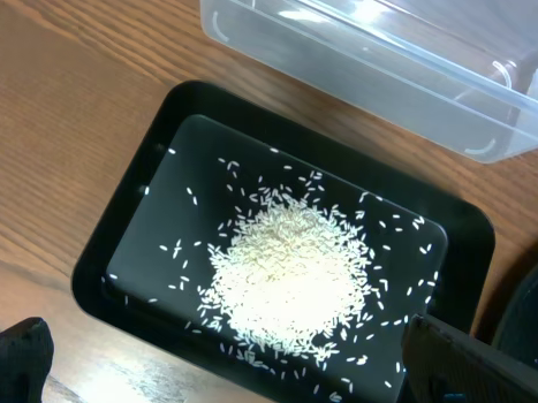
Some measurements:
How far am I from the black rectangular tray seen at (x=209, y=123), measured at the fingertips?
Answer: Around 24.4 cm to the black rectangular tray.
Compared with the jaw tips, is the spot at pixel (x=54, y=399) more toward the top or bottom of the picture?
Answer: The spot at pixel (x=54, y=399) is nearer the bottom of the picture than the jaw tips.
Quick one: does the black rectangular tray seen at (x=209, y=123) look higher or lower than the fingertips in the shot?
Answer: The black rectangular tray seen at (x=209, y=123) is higher in the shot.
